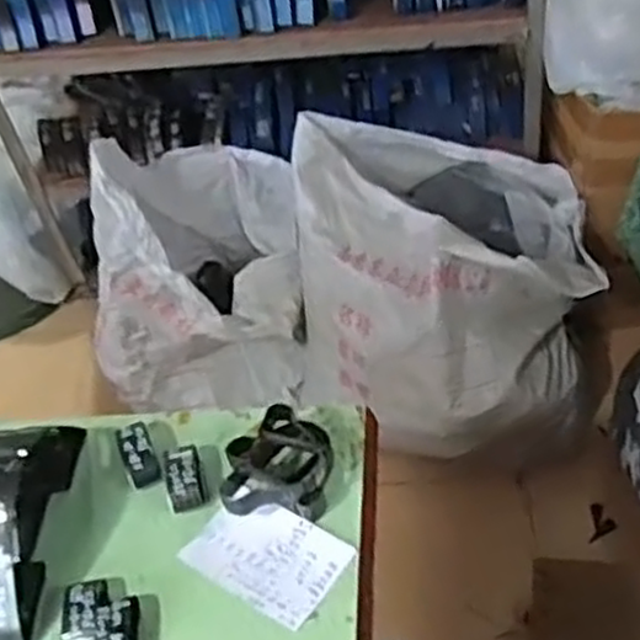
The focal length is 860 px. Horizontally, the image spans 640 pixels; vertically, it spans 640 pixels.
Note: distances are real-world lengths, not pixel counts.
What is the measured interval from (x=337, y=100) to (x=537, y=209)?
0.481 meters

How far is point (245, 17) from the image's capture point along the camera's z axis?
1601 millimetres

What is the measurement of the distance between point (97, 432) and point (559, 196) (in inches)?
40.34

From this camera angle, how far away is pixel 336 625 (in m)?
0.815

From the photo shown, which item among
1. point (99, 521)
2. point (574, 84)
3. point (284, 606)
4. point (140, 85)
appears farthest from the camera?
point (140, 85)

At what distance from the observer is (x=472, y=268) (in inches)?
61.29

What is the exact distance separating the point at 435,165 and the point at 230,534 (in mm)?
1023

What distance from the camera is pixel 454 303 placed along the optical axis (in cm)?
155.6

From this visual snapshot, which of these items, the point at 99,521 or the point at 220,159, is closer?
the point at 99,521

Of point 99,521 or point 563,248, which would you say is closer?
point 99,521

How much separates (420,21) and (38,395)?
4.073 feet

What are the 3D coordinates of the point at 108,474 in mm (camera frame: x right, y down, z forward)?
(-228, 171, 985)

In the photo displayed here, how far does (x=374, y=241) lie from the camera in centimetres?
169.0

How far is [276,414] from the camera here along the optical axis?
92.9 cm

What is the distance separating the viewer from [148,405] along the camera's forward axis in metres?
1.798

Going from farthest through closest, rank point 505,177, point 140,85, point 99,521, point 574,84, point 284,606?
point 140,85
point 505,177
point 574,84
point 99,521
point 284,606

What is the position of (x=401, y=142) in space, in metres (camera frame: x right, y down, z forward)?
(0.159, -0.339, 1.656)

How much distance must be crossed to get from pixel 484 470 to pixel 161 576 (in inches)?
38.03

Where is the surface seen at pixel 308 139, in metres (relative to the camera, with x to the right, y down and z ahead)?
(-0.017, -0.328, 1.606)

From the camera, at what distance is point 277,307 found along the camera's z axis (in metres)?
1.738

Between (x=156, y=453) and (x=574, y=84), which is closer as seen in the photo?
(x=156, y=453)

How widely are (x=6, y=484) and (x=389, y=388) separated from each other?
0.873 m

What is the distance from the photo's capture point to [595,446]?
172.0cm
